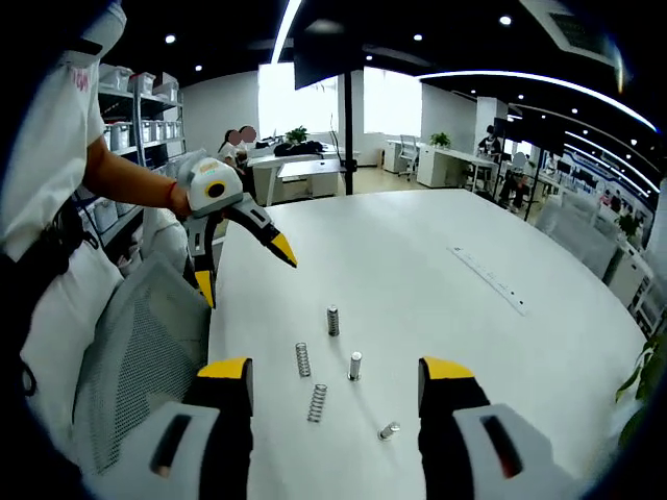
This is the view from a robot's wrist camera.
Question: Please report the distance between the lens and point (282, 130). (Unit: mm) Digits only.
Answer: 3790

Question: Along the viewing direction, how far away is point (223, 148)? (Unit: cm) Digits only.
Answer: 237.9

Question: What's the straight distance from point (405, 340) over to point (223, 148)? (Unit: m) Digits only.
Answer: 3.070

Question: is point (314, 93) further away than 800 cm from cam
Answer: No

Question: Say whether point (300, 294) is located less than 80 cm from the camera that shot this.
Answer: Yes

